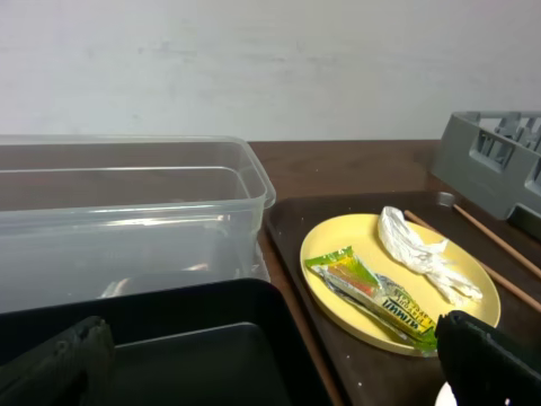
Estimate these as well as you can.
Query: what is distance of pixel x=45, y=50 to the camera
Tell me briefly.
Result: Its depth is about 475 mm.
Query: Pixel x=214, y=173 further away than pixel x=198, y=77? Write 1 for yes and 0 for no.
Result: 0
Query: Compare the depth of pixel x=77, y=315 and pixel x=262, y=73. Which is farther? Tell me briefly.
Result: That's pixel x=262, y=73.
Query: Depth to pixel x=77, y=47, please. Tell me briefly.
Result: Its depth is about 483 mm.
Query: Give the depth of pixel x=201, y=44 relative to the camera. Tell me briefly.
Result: It's 526 mm away.
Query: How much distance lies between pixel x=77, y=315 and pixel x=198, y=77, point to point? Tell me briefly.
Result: About 401 mm apart.
